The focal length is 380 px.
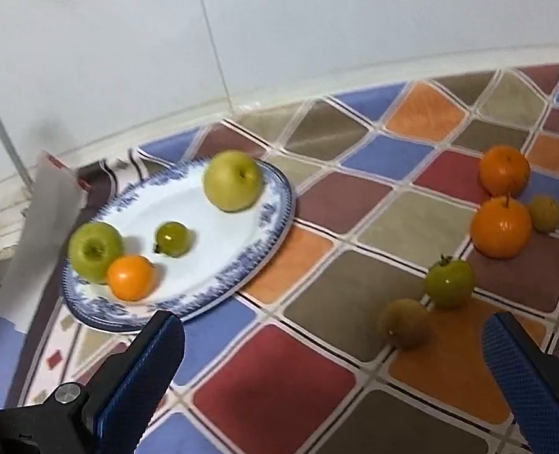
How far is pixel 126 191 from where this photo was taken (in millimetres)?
393

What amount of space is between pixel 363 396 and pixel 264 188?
0.664ft

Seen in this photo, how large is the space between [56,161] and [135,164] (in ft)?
0.323

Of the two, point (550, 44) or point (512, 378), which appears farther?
point (550, 44)

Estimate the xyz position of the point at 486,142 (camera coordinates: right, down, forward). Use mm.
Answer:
(199, -82, 322)

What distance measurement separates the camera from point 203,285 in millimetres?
258

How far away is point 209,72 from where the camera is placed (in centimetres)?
38.0

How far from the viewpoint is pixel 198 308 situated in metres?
0.234

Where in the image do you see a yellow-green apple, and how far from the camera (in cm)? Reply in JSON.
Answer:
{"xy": [233, 172], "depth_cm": 30.4}

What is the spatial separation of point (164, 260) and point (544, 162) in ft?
1.121

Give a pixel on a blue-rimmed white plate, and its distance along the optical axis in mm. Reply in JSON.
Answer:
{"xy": [238, 257], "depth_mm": 269}

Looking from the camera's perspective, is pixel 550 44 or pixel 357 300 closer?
pixel 357 300

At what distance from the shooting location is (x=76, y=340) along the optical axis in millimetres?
255

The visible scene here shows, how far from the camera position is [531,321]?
0.175 metres

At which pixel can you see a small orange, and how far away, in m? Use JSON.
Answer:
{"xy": [130, 278], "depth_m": 0.258}

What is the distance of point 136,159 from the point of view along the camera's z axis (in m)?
0.399

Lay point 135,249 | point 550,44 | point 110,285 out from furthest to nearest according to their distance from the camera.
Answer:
point 550,44, point 135,249, point 110,285

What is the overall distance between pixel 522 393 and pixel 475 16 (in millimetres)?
419

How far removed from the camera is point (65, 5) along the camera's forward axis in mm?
314

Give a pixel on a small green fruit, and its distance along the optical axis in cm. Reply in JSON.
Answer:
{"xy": [171, 238], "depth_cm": 28.9}

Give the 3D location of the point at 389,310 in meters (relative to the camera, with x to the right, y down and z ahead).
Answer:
(0.056, 0.044, 0.187)

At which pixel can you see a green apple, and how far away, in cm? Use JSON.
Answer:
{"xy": [95, 251], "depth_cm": 27.6}
